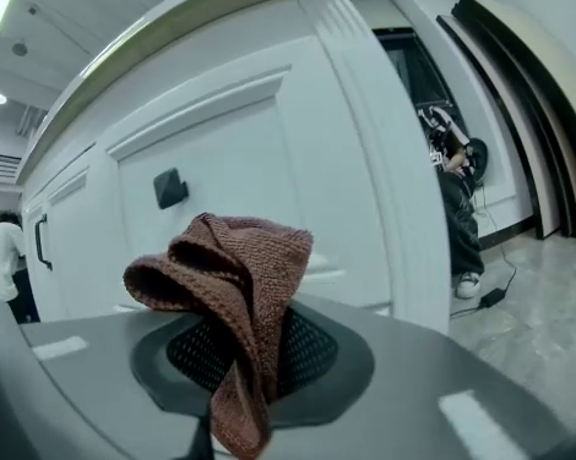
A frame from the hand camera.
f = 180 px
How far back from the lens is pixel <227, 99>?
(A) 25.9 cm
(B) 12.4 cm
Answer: (B) 12.4 cm
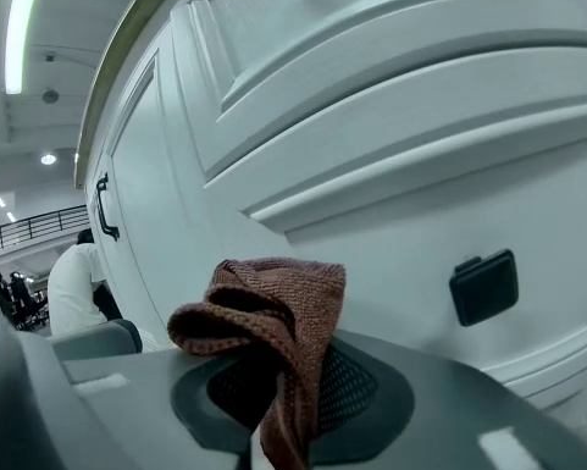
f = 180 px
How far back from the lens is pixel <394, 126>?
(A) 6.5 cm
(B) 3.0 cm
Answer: (A) 6.5 cm
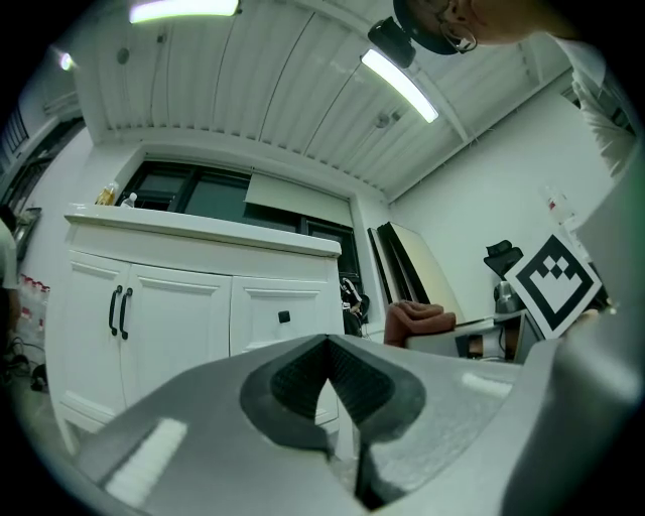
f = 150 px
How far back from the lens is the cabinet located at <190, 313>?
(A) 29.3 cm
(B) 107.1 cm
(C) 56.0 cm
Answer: (A) 29.3 cm
